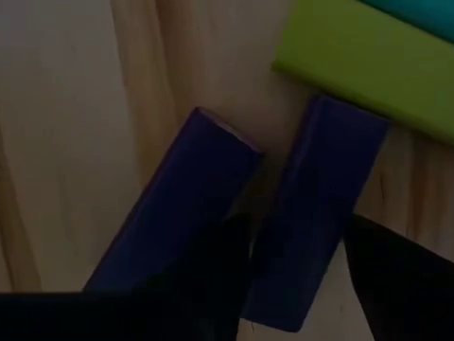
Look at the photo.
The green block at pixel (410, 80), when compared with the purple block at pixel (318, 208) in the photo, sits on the right.
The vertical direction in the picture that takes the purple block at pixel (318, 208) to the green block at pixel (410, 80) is up.
